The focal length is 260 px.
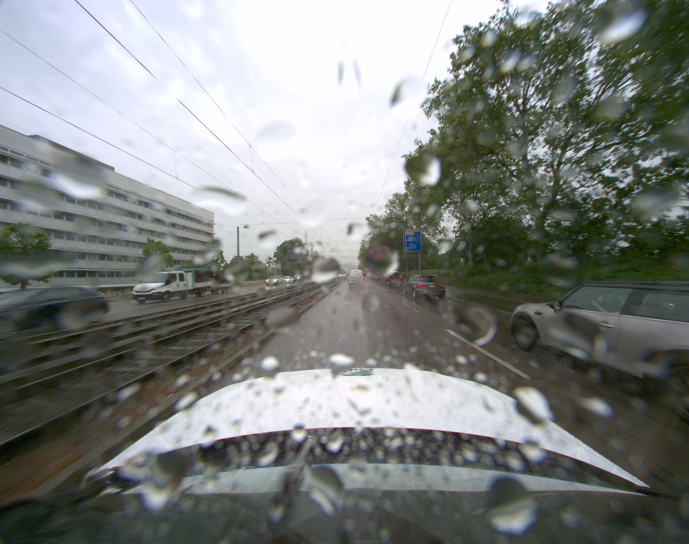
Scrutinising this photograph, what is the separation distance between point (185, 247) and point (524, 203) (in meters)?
85.2

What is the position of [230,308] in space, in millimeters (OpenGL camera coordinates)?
(-5884, -1851, -12816)

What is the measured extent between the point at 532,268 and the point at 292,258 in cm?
5799

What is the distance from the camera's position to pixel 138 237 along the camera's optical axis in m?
61.8

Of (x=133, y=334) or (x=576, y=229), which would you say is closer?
(x=133, y=334)

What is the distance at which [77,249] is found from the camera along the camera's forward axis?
48430 millimetres

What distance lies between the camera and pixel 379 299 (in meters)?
14.3

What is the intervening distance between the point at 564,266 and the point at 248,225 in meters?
31.4

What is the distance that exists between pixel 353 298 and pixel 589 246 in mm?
17569

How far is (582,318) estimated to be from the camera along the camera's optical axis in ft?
12.4

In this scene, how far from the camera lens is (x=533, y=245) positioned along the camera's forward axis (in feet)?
44.5

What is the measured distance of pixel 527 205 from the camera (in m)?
17.9

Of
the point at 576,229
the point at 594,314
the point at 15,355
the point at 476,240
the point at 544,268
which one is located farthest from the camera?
the point at 476,240

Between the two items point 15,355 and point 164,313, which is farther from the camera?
point 164,313

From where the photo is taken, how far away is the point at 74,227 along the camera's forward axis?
157 feet

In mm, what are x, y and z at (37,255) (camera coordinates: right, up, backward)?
(-26906, 1289, -22278)

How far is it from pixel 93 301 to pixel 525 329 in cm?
1412

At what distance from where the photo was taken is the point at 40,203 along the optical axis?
43.2m

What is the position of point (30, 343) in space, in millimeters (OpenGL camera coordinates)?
(-8596, -1945, -6960)

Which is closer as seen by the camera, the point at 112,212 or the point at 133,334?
the point at 133,334

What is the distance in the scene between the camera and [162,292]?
17.7 metres

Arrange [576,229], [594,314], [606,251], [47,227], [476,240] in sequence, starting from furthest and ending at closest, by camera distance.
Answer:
[47,227]
[476,240]
[606,251]
[576,229]
[594,314]

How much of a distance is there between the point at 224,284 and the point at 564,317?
27.1 meters
